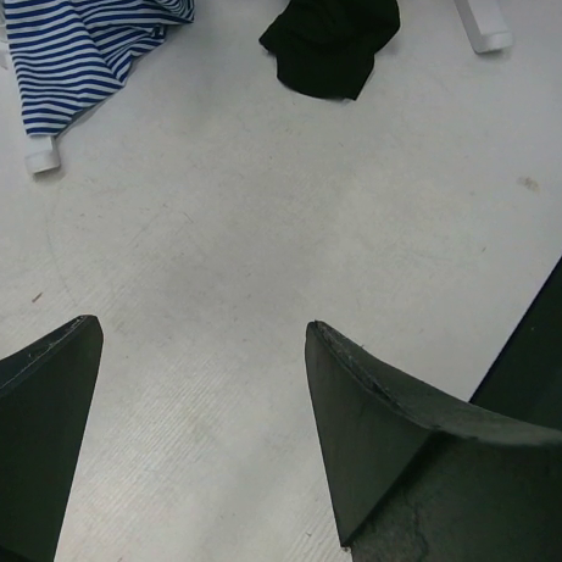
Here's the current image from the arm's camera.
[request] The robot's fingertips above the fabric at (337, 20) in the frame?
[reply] No.
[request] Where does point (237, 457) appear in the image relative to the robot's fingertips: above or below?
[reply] In the image, point (237, 457) is below the robot's fingertips.
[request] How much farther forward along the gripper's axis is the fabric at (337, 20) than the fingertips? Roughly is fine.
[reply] The along-axis distance from the fingertips to the fabric at (337, 20) works out to 42 cm.
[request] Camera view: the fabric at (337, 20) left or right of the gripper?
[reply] To line up with the fabric at (337, 20), the gripper must shift right.
